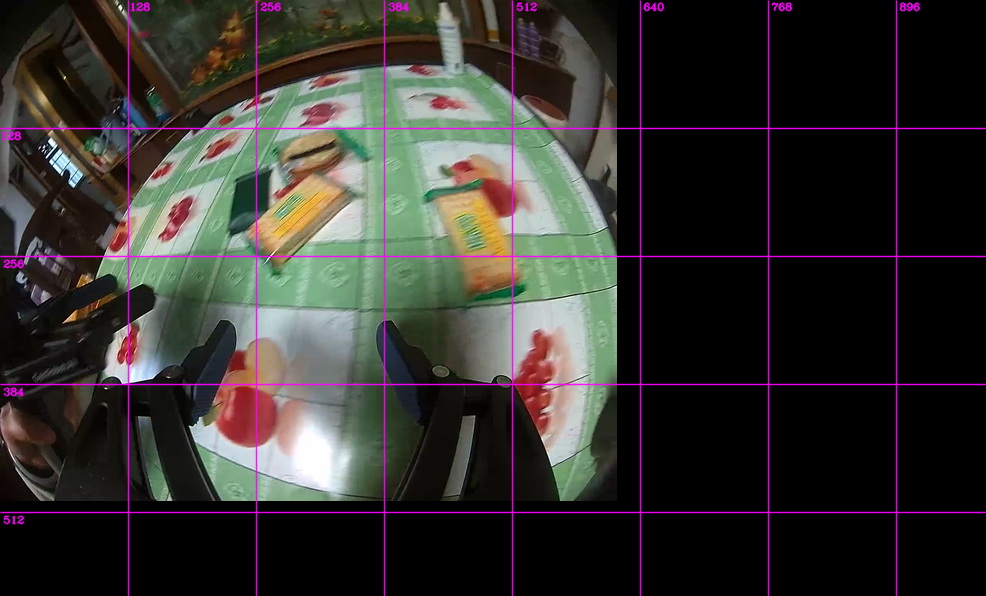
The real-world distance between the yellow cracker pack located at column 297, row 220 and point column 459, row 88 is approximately 395 mm.
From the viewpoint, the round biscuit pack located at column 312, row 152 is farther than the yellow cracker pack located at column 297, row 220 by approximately 47 mm.
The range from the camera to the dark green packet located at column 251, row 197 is 262 mm.
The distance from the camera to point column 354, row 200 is 213 mm.
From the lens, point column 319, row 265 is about 191 mm away.
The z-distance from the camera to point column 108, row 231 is 2588 mm.
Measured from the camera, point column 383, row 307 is 156 mm away.
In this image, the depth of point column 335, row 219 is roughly 210 mm.
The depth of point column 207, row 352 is 86 mm.
